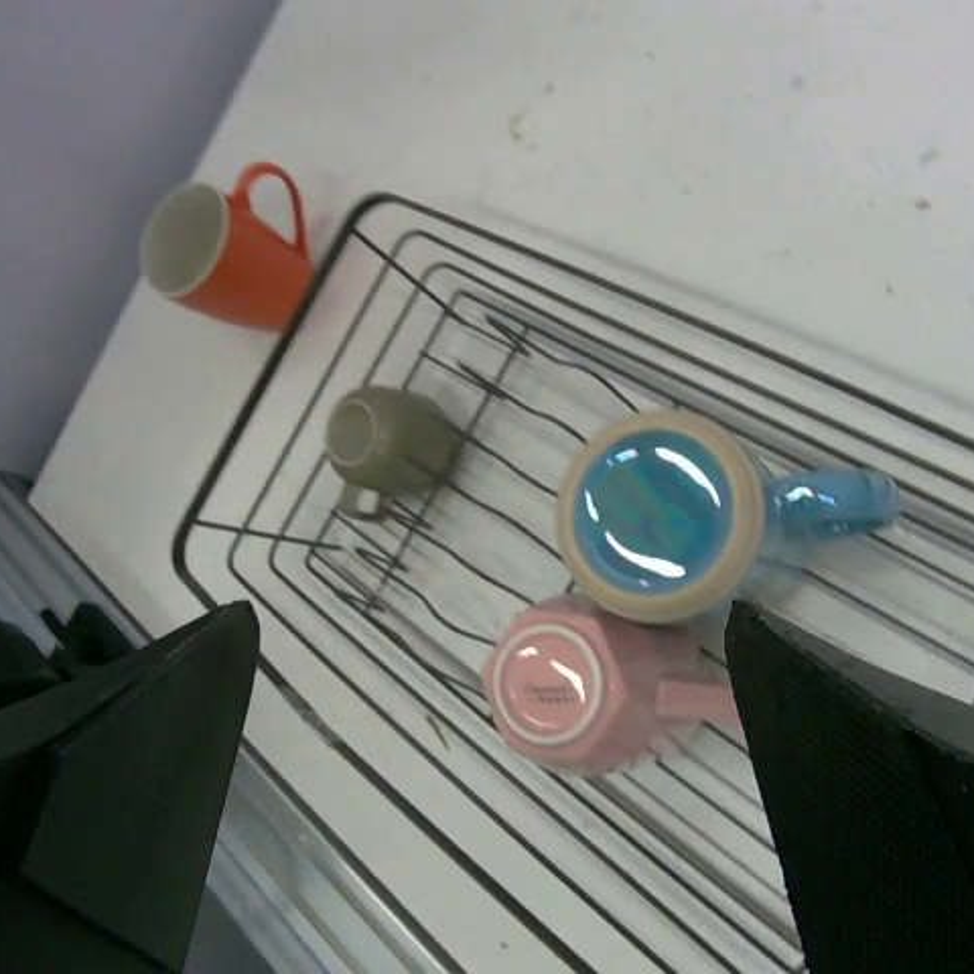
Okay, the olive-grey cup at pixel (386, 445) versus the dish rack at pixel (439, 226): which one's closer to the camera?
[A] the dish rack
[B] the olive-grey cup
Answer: B
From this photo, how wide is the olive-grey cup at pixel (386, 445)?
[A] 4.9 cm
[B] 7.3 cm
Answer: B
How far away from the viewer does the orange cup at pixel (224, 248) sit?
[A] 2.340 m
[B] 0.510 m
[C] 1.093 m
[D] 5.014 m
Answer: B
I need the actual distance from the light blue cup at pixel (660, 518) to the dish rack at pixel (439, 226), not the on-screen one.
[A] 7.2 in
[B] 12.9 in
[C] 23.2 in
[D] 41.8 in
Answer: B
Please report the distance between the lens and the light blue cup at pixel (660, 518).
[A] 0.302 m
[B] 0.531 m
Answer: A
